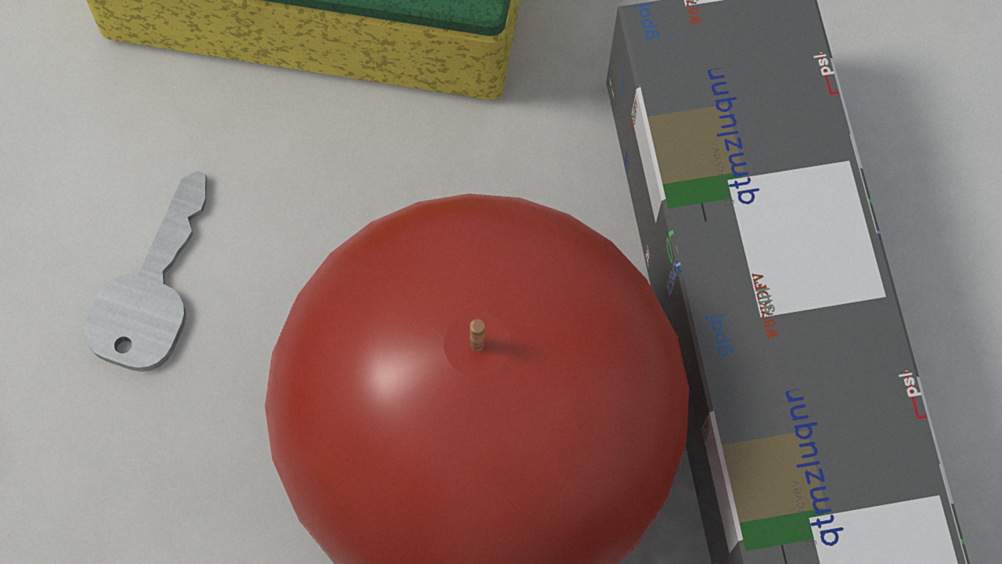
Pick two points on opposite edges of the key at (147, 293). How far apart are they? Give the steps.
True span ≈ 4.9 cm
Opposite edges: (116, 365), (200, 172)
Span in pixels = √((200 - 116)² + (365 - 172)²) = 210 px
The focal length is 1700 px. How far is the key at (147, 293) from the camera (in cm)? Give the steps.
Depth = focal length × true span / span in pixels = 1700 × 4.9 / 210 = 39.7 cm
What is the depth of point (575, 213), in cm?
39.4
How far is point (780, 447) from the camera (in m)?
0.336
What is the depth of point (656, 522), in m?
0.369
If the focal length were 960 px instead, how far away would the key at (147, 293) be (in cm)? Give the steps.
Depth = focal length × true span / span in pixels = 960 × 4.9 / 210 = 22.4 cm
